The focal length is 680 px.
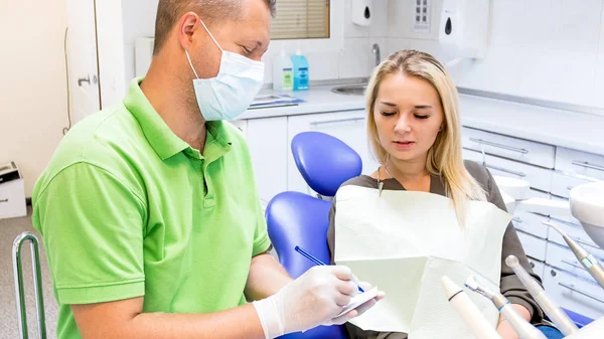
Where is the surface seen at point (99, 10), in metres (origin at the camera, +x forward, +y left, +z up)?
(3.38, 1.01, 0.79)

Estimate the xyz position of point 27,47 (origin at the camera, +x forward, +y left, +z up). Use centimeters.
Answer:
(432, 175, 78)

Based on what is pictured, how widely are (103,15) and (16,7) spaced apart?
3.98ft

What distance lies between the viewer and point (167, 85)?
48.5 inches

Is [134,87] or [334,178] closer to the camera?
[134,87]

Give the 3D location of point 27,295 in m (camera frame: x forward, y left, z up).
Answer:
(3.22, 1.30, -0.60)

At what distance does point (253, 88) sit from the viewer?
1383 millimetres

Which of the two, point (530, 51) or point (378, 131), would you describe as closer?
point (378, 131)

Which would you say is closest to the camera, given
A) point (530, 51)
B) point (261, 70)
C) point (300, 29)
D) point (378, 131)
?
point (261, 70)

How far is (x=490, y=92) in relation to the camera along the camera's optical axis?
3598mm

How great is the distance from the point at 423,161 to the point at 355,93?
2109 mm

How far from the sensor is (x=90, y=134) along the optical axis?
113 centimetres

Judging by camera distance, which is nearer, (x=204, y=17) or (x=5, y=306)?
(x=204, y=17)

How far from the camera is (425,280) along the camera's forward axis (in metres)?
1.59

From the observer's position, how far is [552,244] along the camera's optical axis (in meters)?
2.81

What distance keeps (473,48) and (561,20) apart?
0.49 metres

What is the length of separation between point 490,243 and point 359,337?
0.40 meters

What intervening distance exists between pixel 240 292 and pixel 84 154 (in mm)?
433

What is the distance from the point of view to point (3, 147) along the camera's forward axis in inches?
172

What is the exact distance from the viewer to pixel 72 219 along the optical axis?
106cm

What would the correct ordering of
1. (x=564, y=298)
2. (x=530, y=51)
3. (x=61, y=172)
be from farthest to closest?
(x=530, y=51) → (x=564, y=298) → (x=61, y=172)

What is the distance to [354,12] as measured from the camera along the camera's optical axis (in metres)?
4.02

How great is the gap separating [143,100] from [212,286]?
37cm
